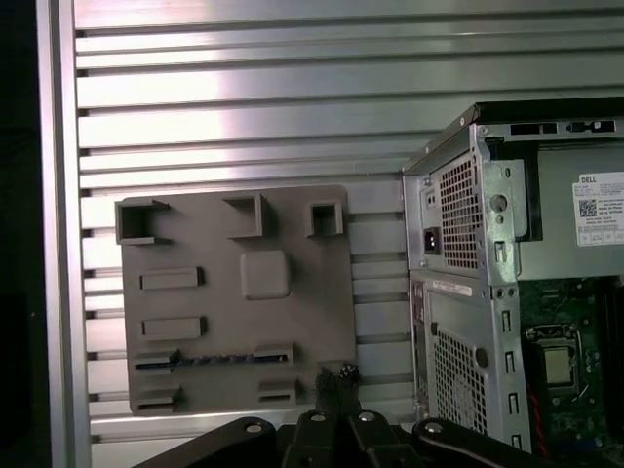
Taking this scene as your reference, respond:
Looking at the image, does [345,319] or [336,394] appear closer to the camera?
[336,394]

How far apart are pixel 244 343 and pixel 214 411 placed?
0.072 meters

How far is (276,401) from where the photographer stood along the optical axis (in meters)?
0.346

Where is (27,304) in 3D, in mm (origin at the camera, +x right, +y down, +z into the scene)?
(-858, 198, 1159)

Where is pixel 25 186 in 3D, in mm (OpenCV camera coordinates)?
(-864, -160, 1160)

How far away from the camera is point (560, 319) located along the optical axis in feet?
1.197

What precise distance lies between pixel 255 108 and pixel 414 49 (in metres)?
0.171

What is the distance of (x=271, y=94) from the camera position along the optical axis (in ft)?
1.259

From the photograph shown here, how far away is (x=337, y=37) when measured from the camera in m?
0.387

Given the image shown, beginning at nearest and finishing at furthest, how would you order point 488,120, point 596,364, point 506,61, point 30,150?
point 488,120 → point 596,364 → point 506,61 → point 30,150

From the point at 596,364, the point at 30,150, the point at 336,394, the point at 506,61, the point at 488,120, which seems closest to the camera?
the point at 336,394

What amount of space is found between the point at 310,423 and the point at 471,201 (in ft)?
0.607

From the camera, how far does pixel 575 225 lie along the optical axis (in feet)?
0.737

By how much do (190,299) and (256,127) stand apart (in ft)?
0.591

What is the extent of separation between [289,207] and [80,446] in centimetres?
30.6

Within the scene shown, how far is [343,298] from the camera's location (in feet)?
1.225

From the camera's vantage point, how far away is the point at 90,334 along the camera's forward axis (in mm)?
372

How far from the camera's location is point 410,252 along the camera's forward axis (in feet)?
1.215

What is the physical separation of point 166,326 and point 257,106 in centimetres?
22.9

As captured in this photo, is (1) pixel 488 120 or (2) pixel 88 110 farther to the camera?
(2) pixel 88 110

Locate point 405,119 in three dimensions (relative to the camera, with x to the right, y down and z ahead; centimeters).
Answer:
(9.4, -12.0, 38.5)

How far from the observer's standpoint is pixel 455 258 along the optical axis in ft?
0.950

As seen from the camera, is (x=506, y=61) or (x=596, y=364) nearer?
(x=596, y=364)
